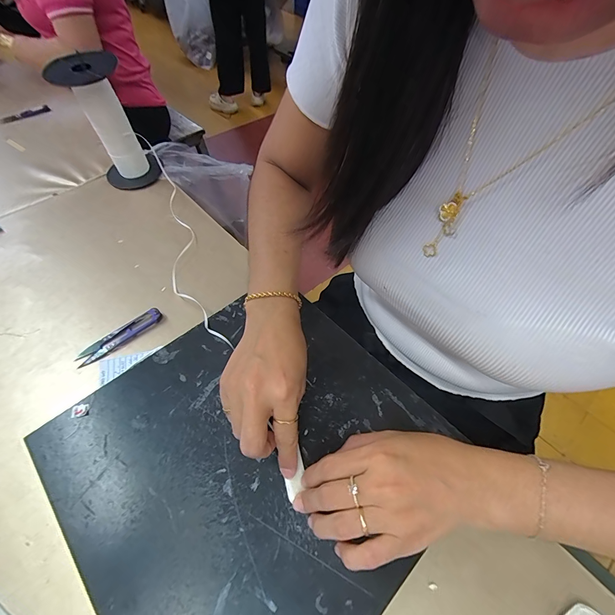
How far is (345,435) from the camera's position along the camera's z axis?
1.010ft

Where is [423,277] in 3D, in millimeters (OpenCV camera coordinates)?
(82, -21, 228)

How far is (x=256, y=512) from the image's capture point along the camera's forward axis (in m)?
0.268

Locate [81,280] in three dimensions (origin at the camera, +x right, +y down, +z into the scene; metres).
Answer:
(-0.305, -0.036, 0.437)

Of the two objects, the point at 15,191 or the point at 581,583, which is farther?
the point at 15,191

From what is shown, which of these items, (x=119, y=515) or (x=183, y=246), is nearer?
(x=119, y=515)

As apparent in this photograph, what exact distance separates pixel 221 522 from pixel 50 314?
332 mm

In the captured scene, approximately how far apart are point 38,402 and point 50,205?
14.11 inches

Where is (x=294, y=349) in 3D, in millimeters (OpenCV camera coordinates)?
(-11, 36, 283)

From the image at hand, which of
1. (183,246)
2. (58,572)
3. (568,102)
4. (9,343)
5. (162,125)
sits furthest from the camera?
(162,125)

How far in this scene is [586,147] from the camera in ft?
0.493

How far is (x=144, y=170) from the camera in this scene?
0.568 metres

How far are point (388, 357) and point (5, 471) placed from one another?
1.293 feet

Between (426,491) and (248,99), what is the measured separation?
2582 millimetres

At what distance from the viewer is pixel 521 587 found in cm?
26.0

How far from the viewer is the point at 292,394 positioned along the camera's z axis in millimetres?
256

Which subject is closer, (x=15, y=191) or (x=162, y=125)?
(x=15, y=191)

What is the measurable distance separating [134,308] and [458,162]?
38.8cm

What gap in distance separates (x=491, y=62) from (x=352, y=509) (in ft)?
0.920

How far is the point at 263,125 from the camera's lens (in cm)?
229.9

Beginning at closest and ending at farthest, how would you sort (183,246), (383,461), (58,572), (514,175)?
(514,175) → (383,461) → (58,572) → (183,246)

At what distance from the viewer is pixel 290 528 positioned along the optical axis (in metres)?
0.263

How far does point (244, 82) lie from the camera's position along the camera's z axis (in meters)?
2.174
